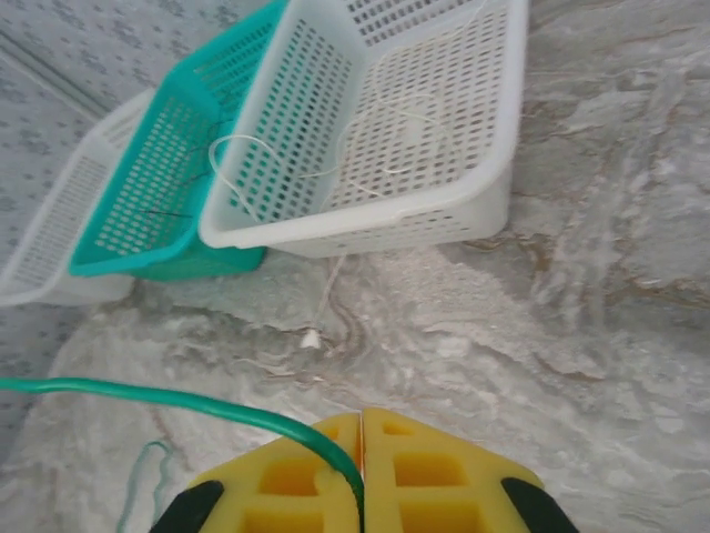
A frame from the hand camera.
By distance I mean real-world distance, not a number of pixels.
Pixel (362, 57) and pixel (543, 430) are 45.1 centimeters apart.
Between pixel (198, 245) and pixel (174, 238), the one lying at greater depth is pixel (174, 238).
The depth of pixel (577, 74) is 34.3 centimeters.
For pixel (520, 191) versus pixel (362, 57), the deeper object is pixel (362, 57).
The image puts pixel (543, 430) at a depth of 24.5 centimeters.
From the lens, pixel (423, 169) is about 38.8 centimeters away.
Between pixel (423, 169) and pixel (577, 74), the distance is 14.2 centimeters.
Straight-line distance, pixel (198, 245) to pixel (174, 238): 24.4 centimeters.
